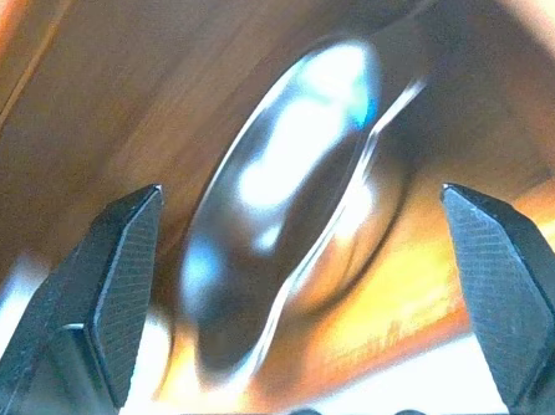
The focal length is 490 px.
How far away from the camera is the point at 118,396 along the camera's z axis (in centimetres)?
8.2

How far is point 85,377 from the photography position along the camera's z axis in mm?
74

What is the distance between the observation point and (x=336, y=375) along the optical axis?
21.0 centimetres

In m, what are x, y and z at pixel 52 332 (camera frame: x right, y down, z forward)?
(-0.032, 0.018, 0.069)

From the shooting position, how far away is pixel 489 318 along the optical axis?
0.094 metres

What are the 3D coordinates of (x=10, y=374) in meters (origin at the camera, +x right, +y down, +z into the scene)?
(-0.036, 0.022, 0.065)

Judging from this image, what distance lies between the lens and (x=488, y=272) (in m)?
0.094

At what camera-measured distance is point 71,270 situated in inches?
3.13

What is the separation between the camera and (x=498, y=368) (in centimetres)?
9.0

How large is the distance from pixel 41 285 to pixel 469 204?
8.2 cm

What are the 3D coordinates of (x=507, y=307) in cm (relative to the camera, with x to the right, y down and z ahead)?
(3.9, 1.7, 8.6)

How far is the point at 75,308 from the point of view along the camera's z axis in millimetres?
72

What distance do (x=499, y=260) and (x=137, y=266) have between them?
6.6cm

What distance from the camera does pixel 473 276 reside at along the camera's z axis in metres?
0.101
